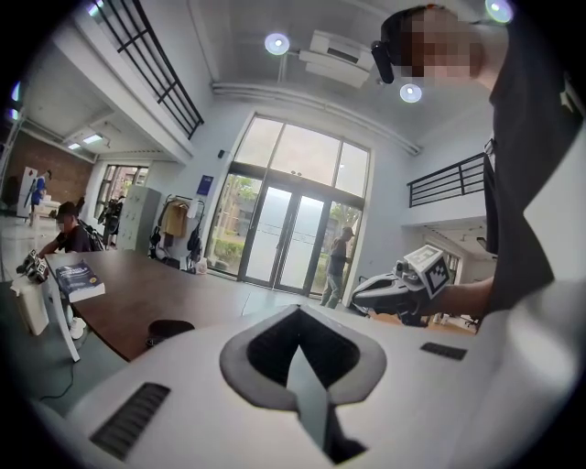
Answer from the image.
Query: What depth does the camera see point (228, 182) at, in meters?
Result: The camera is 2.96 m from point (228, 182).
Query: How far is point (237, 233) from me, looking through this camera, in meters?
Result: About 2.95 m from the camera.
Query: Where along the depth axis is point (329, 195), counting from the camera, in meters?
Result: Roughly 3.00 m from the viewpoint.
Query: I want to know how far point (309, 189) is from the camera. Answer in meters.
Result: I'd say 3.00 m.
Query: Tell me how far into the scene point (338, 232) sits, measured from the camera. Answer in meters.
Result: 2.99 m from the camera.
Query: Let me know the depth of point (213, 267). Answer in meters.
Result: It's roughly 2.90 m from the lens.
